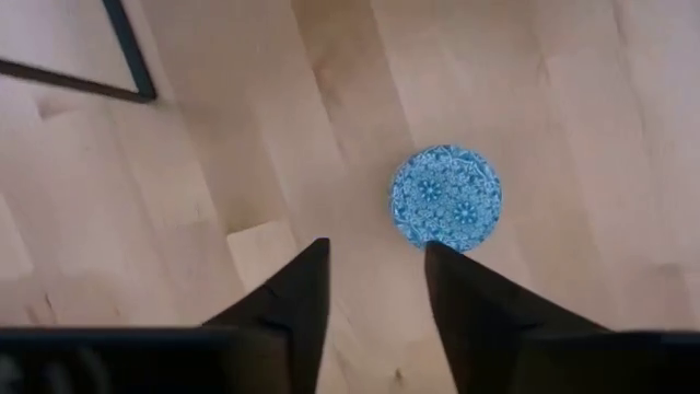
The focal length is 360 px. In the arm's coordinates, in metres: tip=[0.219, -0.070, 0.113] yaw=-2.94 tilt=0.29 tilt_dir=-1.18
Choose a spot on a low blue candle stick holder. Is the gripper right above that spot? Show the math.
Low blue candle stick holder: at (447, 197)
Spot straight below the gripper: (376, 209)
Error right in the image ≈ 0.039 m
Error up in the image ≈ 0.010 m
Image right, in the arm's axes = (cos(yaw), sin(yaw)) = (cos(-2.94), sin(-2.94)) = (-0.980, -0.200)
Image up, in the arm's axes = (-sin(yaw), cos(yaw)) = (0.200, -0.980)
Move = error right × image right + error up × image up = 0.039 × (-0.980, -0.200) + 0.010 × (0.200, -0.980) = (-0.036, -0.018) m
New position = tip + move = (0.219, -0.070) + (-0.036, -0.018) = (0.183, -0.088) m
Distance to move = √((-0.036)² + (-0.018)²) = 0.040 m
Lined up (within 0.02 m)? 0.040 ≥ 0.02, so no
